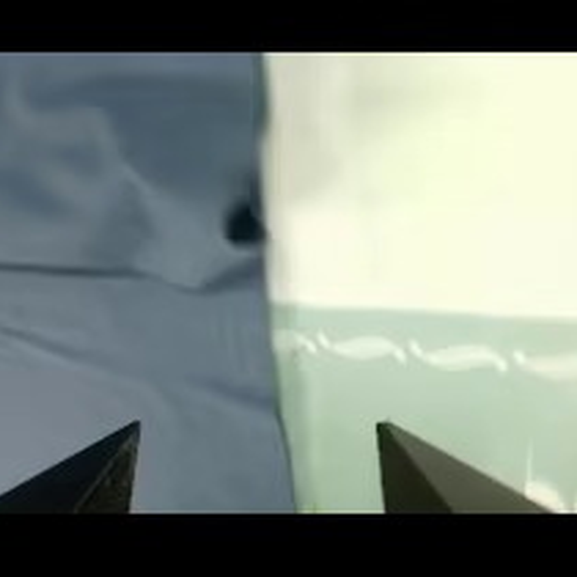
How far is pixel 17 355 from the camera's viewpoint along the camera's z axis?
14.03 inches

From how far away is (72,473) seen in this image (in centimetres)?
14.6

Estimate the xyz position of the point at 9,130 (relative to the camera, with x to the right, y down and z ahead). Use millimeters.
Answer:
(-121, -69, 272)

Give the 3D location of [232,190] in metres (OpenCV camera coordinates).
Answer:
(-0.022, -0.038, 0.246)

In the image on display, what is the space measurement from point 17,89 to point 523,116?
0.195 metres

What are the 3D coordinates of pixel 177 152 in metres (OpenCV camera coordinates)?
(-0.043, -0.053, 0.246)

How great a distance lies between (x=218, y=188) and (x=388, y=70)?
0.080 m

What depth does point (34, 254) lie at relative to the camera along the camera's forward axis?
30.8 centimetres

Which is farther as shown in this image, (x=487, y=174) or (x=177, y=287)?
(x=177, y=287)

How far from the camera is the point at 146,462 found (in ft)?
1.188

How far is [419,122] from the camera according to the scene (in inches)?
8.13

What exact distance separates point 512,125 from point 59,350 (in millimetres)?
256

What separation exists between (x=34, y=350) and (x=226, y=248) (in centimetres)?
15.5

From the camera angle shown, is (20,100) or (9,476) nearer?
(20,100)

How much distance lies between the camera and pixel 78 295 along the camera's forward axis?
0.314 metres

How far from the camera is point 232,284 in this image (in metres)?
0.272

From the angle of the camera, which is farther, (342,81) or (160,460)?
(160,460)

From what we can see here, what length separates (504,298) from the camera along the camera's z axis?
0.743ft

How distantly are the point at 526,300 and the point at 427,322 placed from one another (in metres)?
0.036

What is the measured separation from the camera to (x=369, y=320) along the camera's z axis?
0.253 metres

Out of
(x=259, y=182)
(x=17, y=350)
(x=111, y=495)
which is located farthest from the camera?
(x=17, y=350)

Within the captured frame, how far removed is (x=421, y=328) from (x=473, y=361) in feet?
0.076

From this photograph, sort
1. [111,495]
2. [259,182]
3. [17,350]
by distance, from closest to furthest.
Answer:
1. [111,495]
2. [259,182]
3. [17,350]
